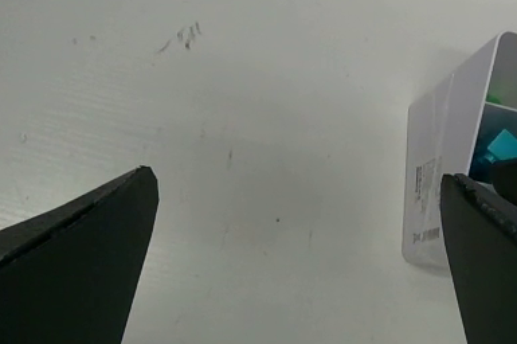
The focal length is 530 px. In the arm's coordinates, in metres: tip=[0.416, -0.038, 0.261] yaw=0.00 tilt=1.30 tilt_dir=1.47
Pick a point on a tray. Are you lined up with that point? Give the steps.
Tray: at (447, 141)
Where the gripper would land if it went straight down: (189, 274)
Error right in the image: about 0.170 m
Error up in the image: about 0.096 m
Image right, in the arm's axes = (cos(yaw), sin(yaw)) = (cos(0.00), sin(0.00)) = (1.000, 0.000)
Image up, in the arm's axes = (-sin(yaw), cos(yaw)) = (0.000, 1.000)
Move = error right * image right + error up * image up = 0.170 * (1.000, 0.000) + 0.096 * (0.000, 1.000) = (0.170, 0.096) m
Goal = tip + move = (0.416, -0.038) + (0.170, 0.096) = (0.586, 0.058) m
Length of the move = sqrt(0.170^2 + 0.096^2) = 0.195 m
Lined up (within 0.02 m)? 0.195 >= 0.02, so no
